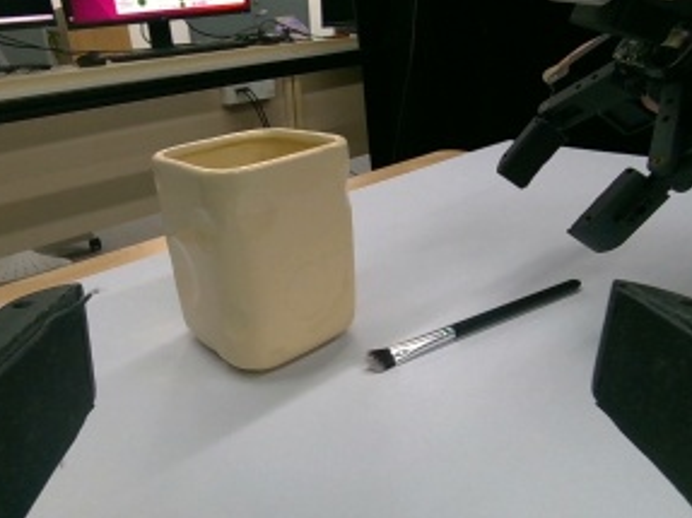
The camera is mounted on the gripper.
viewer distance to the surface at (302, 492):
19.9 cm
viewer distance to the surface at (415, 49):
151.8 cm
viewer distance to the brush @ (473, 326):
29.7 cm
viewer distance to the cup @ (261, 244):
23.7 cm
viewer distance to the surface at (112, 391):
26.0 cm
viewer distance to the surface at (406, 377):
26.4 cm
